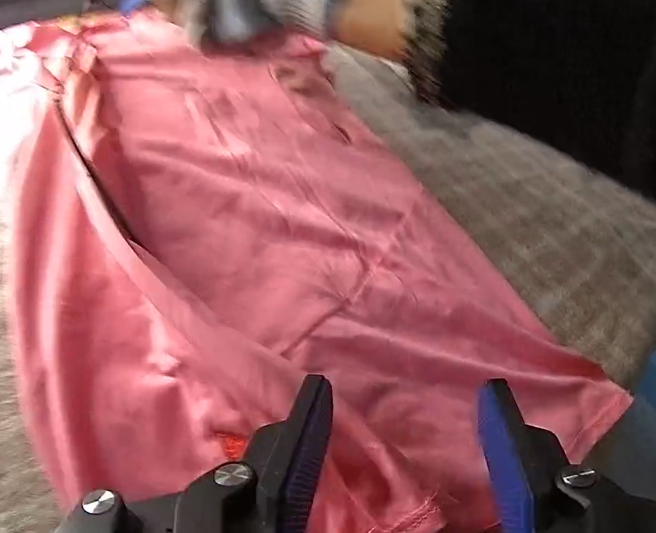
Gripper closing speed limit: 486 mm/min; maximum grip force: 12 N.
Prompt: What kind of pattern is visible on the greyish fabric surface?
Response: A faint checked pattern

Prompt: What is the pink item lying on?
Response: A greyish fabric surface

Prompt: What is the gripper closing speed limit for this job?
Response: 486 mm/min

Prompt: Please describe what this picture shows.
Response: A gripper with two black and blue jaws is positioned over a pink garment spread out on a greyish fabric surface, with part of another object or person visible at the top.

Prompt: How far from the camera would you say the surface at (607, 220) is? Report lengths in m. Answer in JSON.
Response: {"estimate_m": 0.41}

